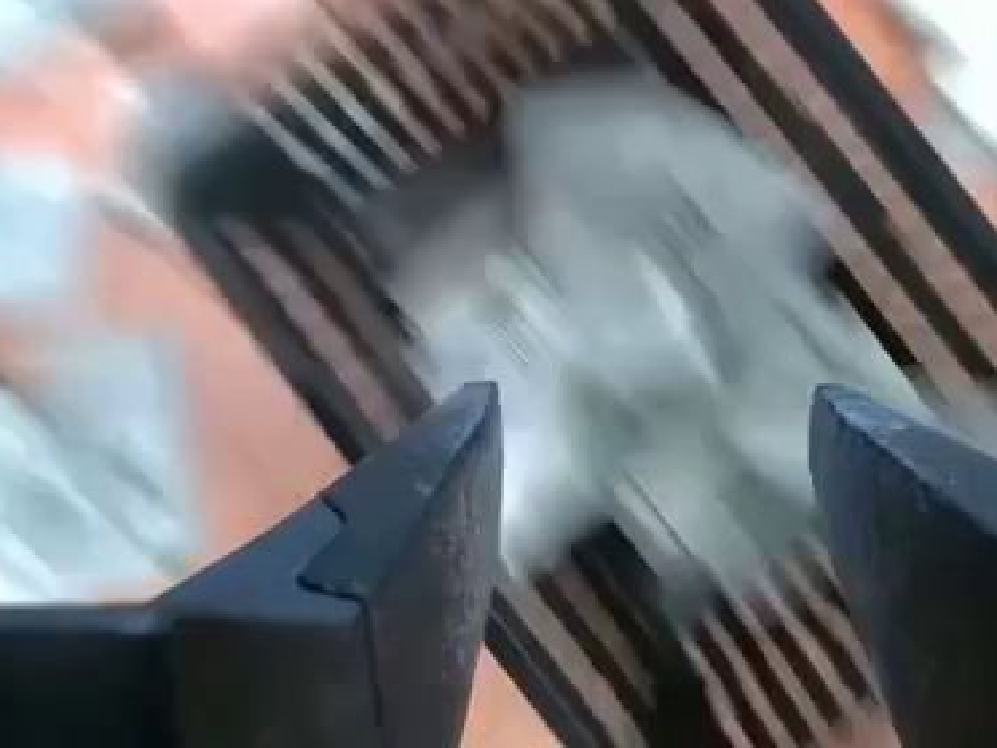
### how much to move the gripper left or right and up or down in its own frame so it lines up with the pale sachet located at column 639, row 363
Move the gripper 0.2 cm to the right and 3.6 cm down.

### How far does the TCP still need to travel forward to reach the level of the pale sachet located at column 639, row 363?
8.7 cm in the pointing direction.

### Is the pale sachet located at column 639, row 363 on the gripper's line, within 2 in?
Yep

